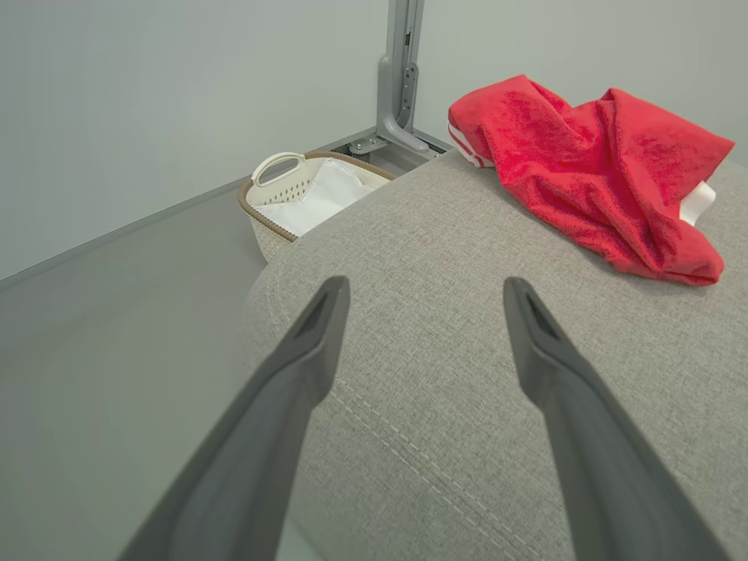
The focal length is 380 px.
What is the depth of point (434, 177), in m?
0.323
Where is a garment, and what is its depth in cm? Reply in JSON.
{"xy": [601, 162], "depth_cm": 26.3}
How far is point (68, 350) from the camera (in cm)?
48.6
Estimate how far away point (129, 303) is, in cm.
55.3
